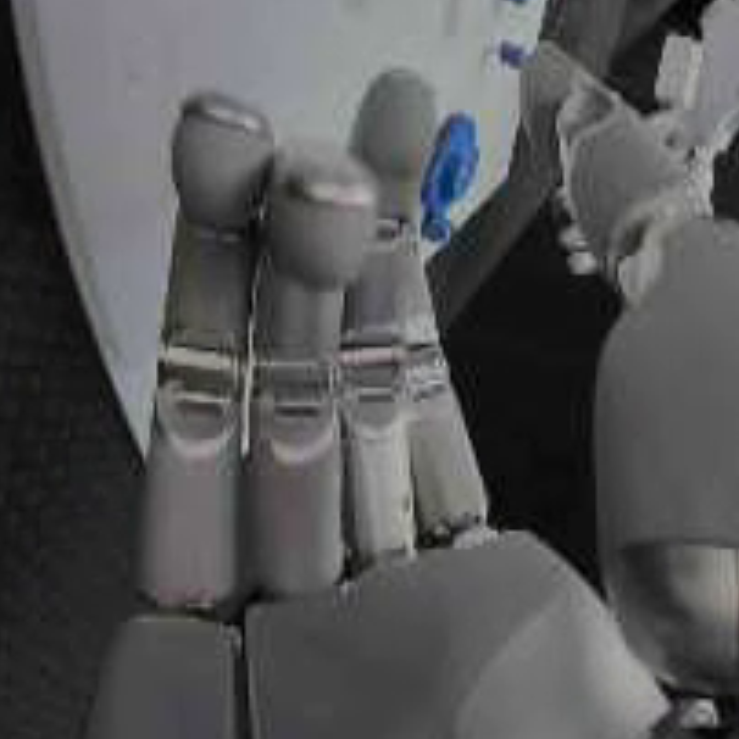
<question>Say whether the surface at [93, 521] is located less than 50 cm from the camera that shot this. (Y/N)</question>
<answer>Y</answer>
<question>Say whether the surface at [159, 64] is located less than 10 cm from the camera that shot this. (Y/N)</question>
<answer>N</answer>
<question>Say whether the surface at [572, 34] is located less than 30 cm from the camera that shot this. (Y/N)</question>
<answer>N</answer>
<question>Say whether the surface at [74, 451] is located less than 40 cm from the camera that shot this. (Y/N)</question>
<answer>Y</answer>
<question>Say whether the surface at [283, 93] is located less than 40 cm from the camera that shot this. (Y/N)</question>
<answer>Y</answer>
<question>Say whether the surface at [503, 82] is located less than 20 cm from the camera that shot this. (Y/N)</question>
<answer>N</answer>
